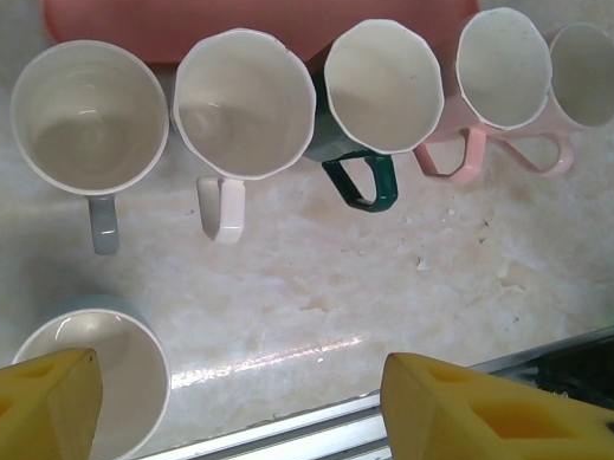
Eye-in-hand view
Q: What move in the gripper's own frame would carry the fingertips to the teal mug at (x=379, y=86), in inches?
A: 3.7 to the right, 0.2 up, 10.0 forward
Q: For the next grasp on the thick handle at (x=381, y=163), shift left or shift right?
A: right
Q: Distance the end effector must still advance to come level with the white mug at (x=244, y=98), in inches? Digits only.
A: 10.3
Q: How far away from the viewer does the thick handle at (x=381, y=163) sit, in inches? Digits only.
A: 11.6
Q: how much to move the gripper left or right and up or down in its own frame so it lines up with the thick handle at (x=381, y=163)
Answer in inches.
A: 3.5 to the right, 1.3 down
